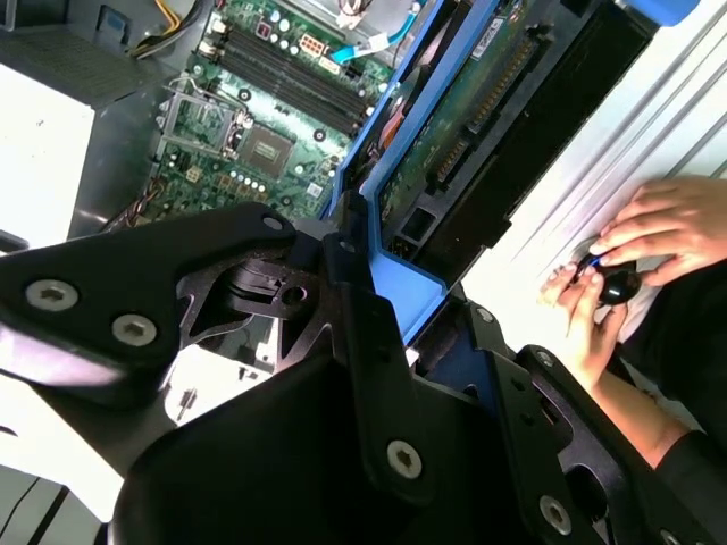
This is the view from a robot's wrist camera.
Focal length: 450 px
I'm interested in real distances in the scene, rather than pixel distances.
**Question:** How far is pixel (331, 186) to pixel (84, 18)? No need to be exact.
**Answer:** It comes to 25 cm.

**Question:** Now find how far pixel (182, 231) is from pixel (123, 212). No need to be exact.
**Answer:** They're about 38 cm apart.

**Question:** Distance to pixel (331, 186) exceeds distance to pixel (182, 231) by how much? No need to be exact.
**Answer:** by 36 cm

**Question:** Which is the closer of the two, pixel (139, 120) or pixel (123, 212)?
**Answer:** Closer: pixel (139, 120)

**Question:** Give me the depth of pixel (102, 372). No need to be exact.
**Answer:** 6 cm, roughly.

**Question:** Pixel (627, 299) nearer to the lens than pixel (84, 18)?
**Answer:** nope

